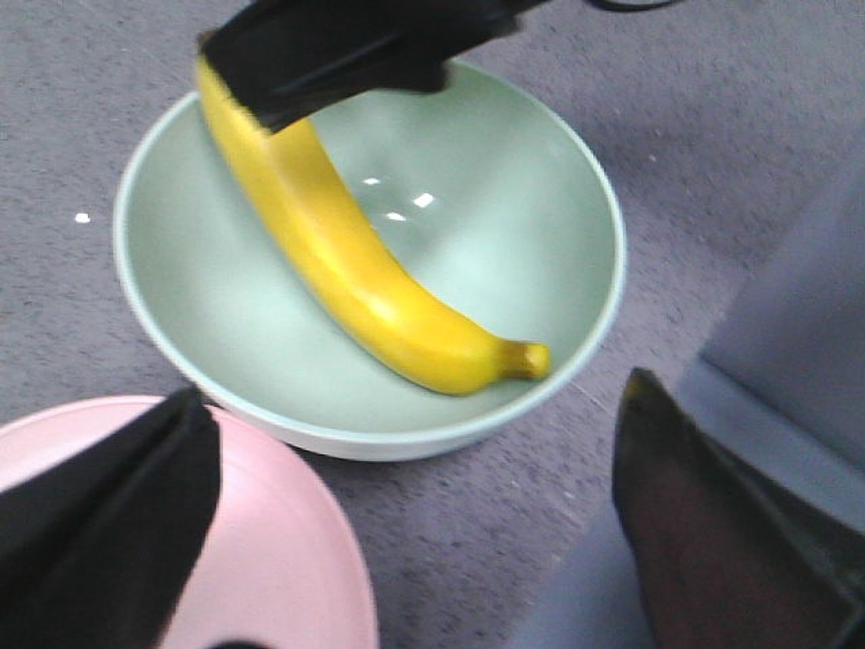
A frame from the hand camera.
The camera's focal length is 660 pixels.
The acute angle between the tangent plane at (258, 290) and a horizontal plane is 28°.
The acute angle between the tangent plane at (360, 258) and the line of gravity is 68°.
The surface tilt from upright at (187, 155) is 12°.
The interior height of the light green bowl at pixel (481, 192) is 87mm.
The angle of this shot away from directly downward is 32°.
